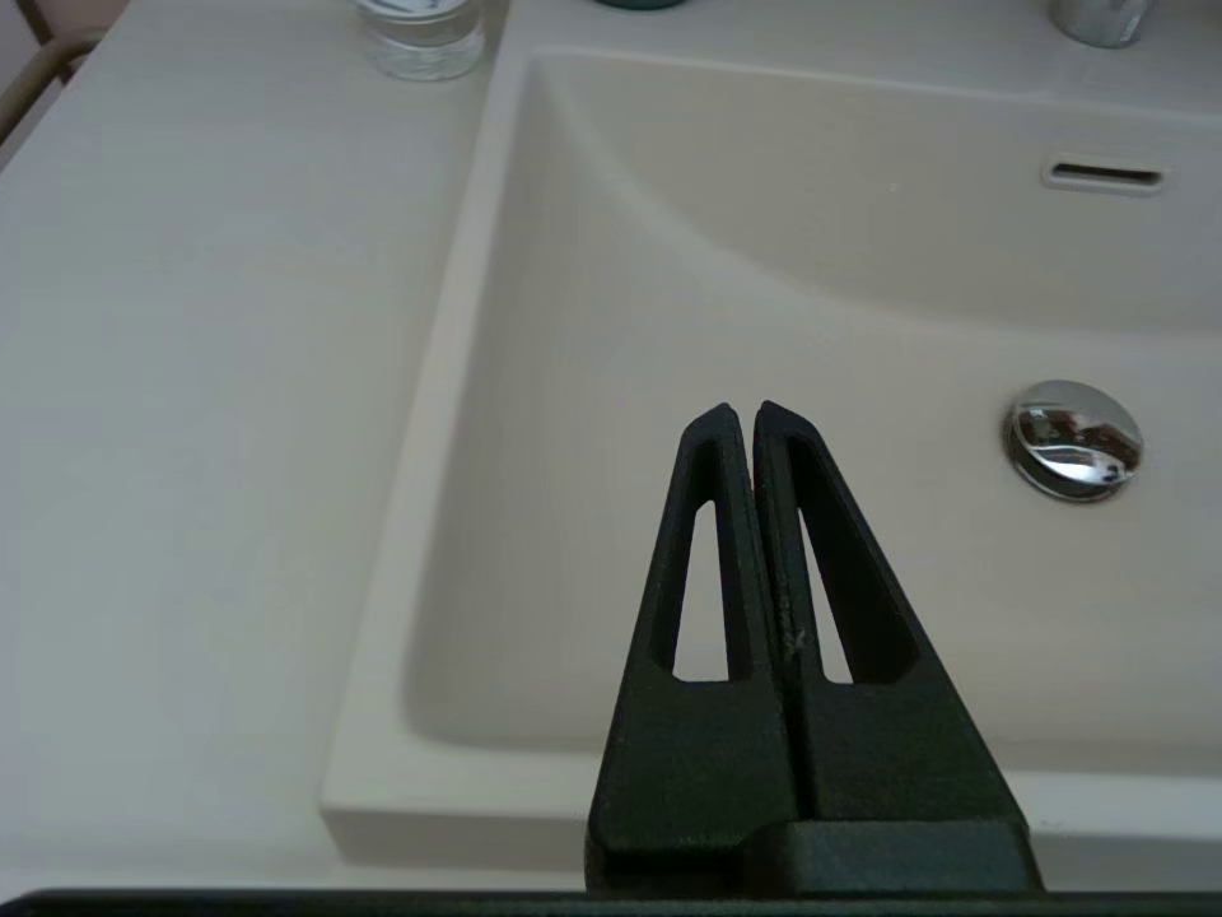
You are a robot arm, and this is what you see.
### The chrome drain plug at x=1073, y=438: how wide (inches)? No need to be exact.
3 inches

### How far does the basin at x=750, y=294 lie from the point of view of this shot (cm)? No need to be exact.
45 centimetres

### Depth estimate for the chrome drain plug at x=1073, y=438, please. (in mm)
424 millimetres

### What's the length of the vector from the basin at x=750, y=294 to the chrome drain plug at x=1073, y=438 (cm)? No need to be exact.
18 centimetres

